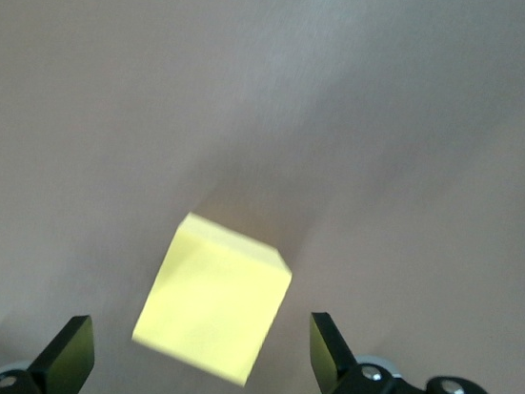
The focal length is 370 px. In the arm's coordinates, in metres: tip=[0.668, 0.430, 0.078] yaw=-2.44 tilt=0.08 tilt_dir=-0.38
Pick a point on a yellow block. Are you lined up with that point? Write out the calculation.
Yellow block: at (222, 280)
Where the gripper would land: (205, 304)
Gap right in the image: about 0.009 m
Gap up in the image: about 0.012 m
Image right, in the arm's axes = (cos(yaw), sin(yaw)) = (cos(-2.44), sin(-2.44)) = (-0.764, -0.645)
Image up, in the arm's axes = (-sin(yaw), cos(yaw)) = (0.645, -0.764)
Move = gap right * image right + gap up * image up = 0.009 * (-0.764, -0.645) + 0.012 * (0.645, -0.764) = (0.001, -0.015) m
Goal = tip + move = (0.668, 0.430) + (0.001, -0.015) = (0.669, 0.415) m
Length of the move = sqrt(0.001^2 + (-0.015)^2) = 0.015 m
Lined up (within 0.02 m)? 0.015 < 0.02, so yes
